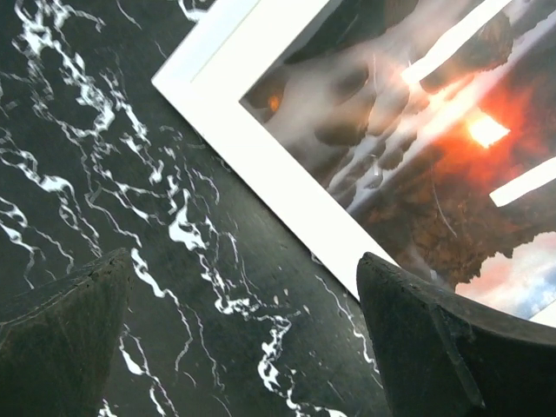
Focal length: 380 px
> In three-dimensional space, how far apart are the point at (135,163) and the point at (162,56)?
a: 2.5 inches b: 4.4 inches
b
> The point at (47,183) — depth?
a: 13.8 inches b: 23.2 inches
a
> What's the depth of the point at (76,266) in this frame?
a: 13.4 inches b: 6.9 inches
a
> quick q: the point at (281,398) under 20 inches from the cam?
a: No b: Yes
b
> If I'm looking through this camera, how far away is the point at (162,56)?
a: 27.5 inches b: 14.5 inches
b
> How far off is the point at (271,237) from whoever took this picture?
a: 13.8 inches b: 22.6 inches
a
